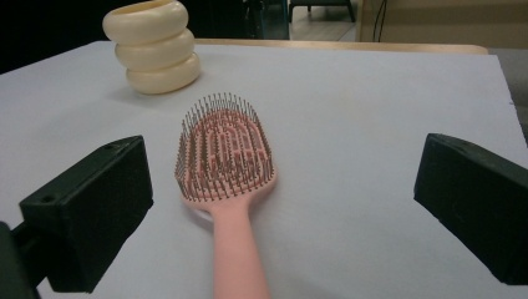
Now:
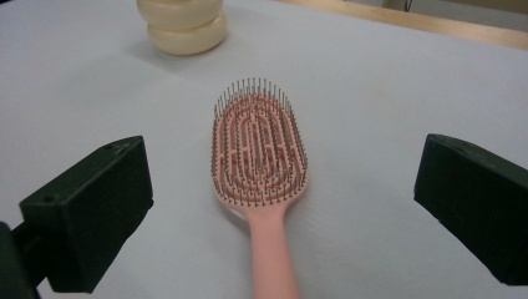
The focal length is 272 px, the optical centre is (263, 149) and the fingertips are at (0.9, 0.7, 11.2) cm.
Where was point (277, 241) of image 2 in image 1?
[241, 228]
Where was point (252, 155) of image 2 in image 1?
[219, 160]
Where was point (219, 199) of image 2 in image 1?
[186, 204]
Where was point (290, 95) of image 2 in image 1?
[258, 110]
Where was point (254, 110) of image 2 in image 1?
[222, 123]
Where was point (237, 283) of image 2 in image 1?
[202, 284]
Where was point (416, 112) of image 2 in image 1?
[384, 115]
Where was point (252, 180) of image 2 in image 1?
[217, 180]
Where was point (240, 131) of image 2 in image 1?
[209, 142]
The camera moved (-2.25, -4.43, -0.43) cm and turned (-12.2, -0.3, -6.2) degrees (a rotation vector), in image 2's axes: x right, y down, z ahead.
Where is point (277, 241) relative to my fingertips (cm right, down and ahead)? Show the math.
Match in image 1: (241, 228)
Lens distortion: small
With the camera's turn undone = (241, 228) rotated by (12.2, 0.3, 6.2) degrees = (238, 165)
Disparity in y = 165 − 241 = -76 px
Pixels from centre = 165 − 149 = 16 px
Depth = (focal length × move down − pixels from centre × move ahead) ÷ disparity = (272 × (-4.43) − 16 × (-0.43)) ÷ (-76) = (-1204.96 − (-6.88)) ÷ (-76) = -1198.08 ÷ (-76) = 15.8 cm
Right of the camera = (x − centre x) × depth ÷ focal length = (277 − 263) × 15.8 ÷ 272 = 0.8 cm
Down from the camera = (y − centre y) × depth ÷ focal length = (241 − 149) × 15.8 ÷ 272 = 5.3 cm
Offset = (right, down, depth) − fingertips = (0.8, 5.3, 15.8) − (0.9, 0.7, 11.2) = (-0.1, 4.6, 4.6) cm
Is that point where the fingertips would close? no
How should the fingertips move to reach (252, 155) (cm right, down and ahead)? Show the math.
Match in image 1: (219, 160)
Lens distortion: small
With the camera's turn undone = (219, 160) rotated by (12.2, 0.3, 6.2) degrees = (222, 97)
Disparity in y = 97 − 155 = -58 px
Pixels from centre = 97 − 149 = -52 px
Depth = (focal length × move down − pixels from centre × move ahead) ÷ disparity = (272 × (-4.43) − (-52) × (-0.43)) ÷ (-58) = (-1204.96 − 22.36) ÷ (-58) = -1227.32 ÷ (-58) = 21.2 cm
Right of the camera = (x − centre x) × depth ÷ focal length = (252 − 263) × 21.2 ÷ 272 = -0.9 cm
Down from the camera = (y − centre y) × depth ÷ focal length = (155 − 149) × 21.2 ÷ 272 = 0.5 cm
Offset = (right, down, depth) − fingertips = (-0.9, 0.5, 21.2) − (0.9, 0.7, 11.2) = (-1.8, -0.2, 10.0) cm
Is that point where the fingertips would close? no
